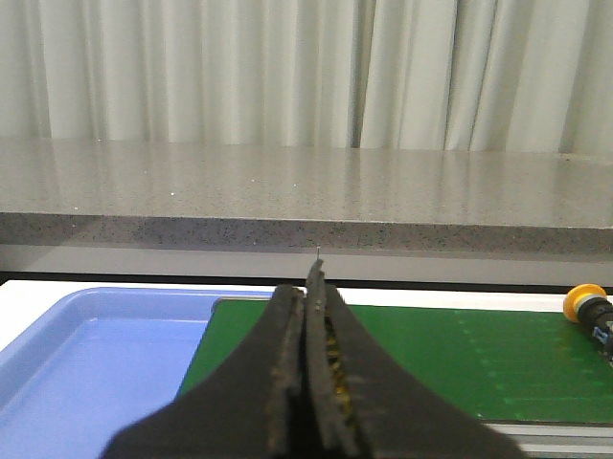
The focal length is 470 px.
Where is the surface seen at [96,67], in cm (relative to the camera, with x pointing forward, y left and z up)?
(112.6, 50.2, 33.6)

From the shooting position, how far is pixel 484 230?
0.611 meters

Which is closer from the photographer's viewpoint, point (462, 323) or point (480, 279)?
point (462, 323)

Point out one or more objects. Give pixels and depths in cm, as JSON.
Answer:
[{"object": "blue tray", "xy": [87, 355], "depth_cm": 47.1}]

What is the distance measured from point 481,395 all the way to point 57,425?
32.7 centimetres

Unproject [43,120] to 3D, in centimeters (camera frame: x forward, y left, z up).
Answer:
(116.6, 64.9, 21.8)

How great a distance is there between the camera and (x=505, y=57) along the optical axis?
1.128 metres

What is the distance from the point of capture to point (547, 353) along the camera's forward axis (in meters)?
0.377

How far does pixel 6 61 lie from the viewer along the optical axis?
1.103m

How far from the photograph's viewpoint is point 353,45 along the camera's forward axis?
112.8 centimetres

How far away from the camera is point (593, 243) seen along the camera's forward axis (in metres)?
0.620

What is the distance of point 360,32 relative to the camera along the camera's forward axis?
1135mm

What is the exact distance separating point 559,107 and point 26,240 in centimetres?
116.6

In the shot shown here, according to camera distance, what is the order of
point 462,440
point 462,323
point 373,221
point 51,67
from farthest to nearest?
point 51,67 > point 373,221 > point 462,323 > point 462,440

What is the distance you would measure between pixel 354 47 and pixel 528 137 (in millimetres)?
501

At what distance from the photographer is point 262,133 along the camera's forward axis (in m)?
1.234

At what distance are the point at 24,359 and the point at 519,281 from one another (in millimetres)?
588

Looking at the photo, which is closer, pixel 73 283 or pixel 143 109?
pixel 73 283
